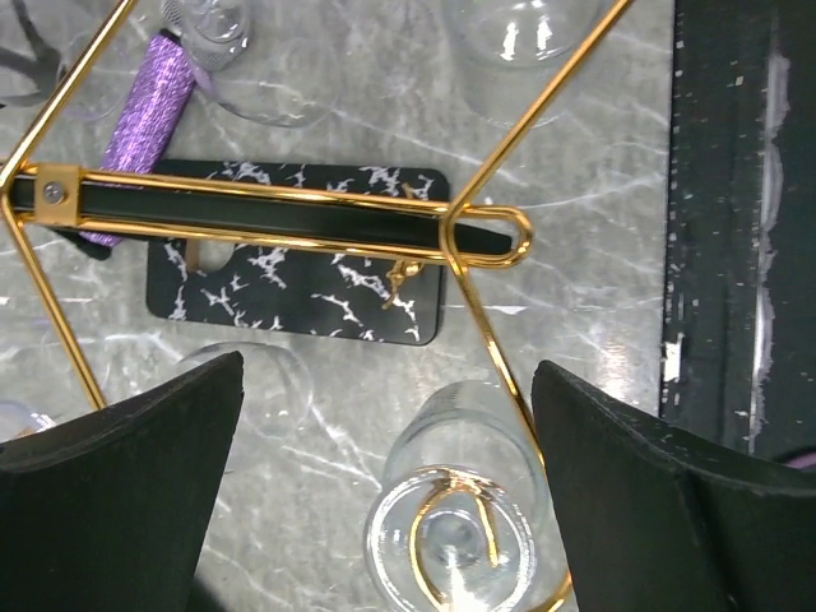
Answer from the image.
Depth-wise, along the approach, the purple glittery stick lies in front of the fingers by 12.7 inches.
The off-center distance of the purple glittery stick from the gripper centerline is 8.0 inches to the left.
